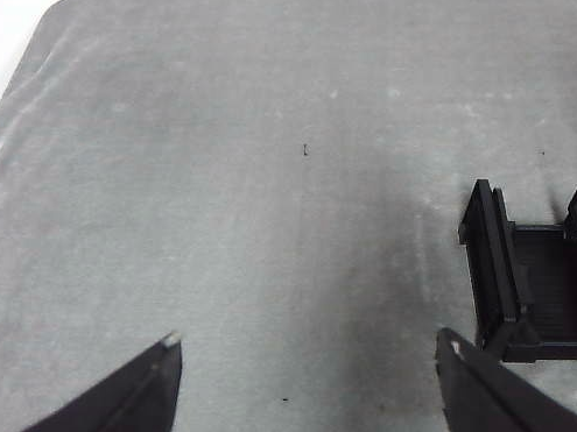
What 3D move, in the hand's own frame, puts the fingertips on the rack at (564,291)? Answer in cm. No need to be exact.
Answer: right by 21; down by 14; forward by 28
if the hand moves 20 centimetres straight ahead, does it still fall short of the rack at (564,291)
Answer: Yep
